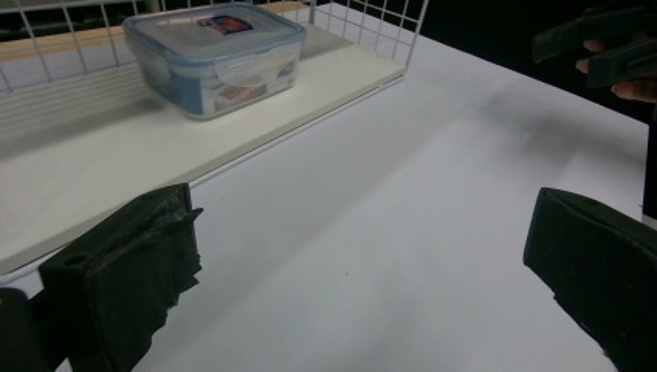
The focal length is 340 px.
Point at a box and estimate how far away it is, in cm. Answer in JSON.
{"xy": [216, 51], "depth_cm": 23.0}
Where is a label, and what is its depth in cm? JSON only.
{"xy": [227, 25], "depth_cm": 26.4}
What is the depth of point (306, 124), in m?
0.289
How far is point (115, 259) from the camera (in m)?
0.061
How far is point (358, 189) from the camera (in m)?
0.244
